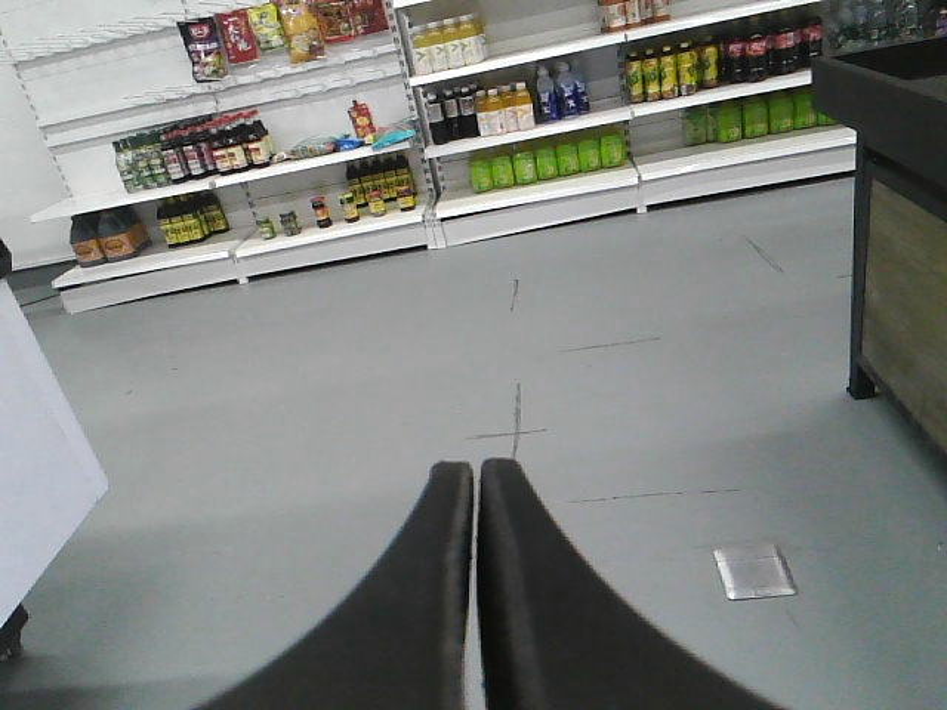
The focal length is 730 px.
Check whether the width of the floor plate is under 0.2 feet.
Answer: No
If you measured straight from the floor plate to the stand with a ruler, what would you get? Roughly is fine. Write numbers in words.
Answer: Two feet
